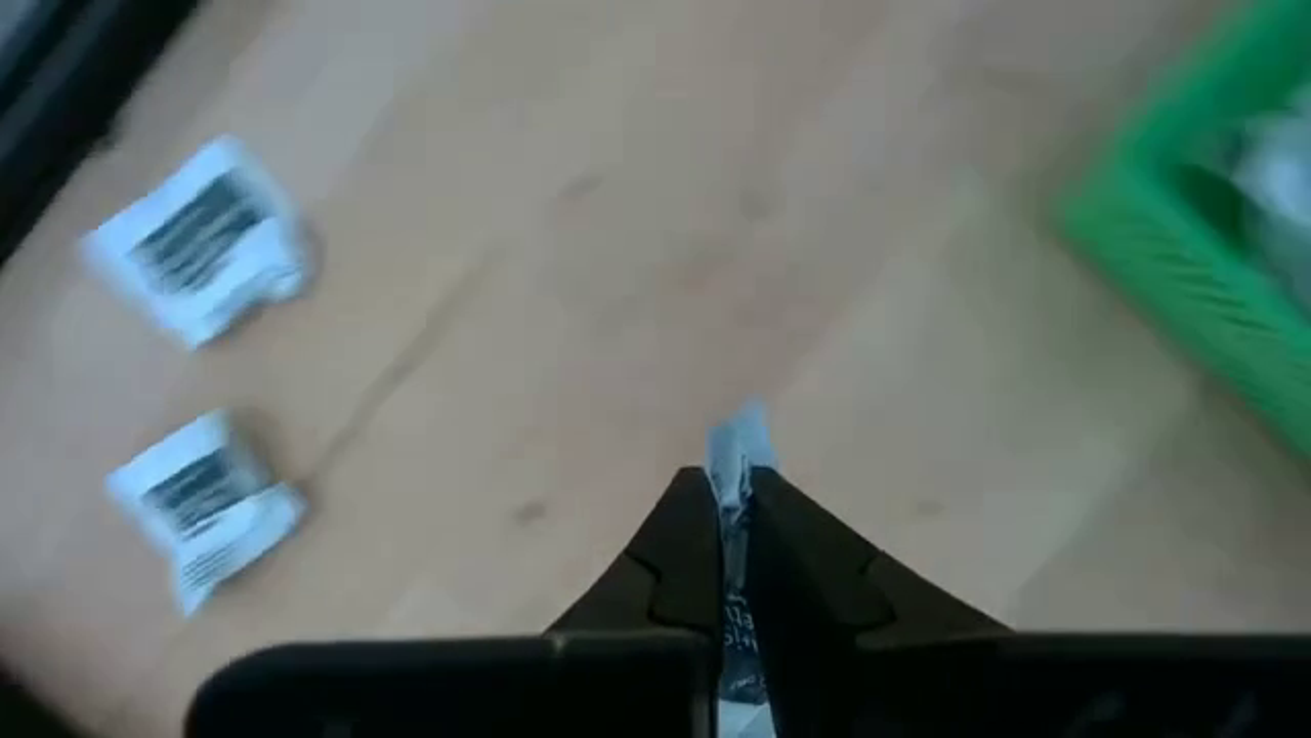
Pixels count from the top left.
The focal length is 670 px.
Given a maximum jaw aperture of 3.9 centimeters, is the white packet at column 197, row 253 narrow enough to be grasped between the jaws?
no
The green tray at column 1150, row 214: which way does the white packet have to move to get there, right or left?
right
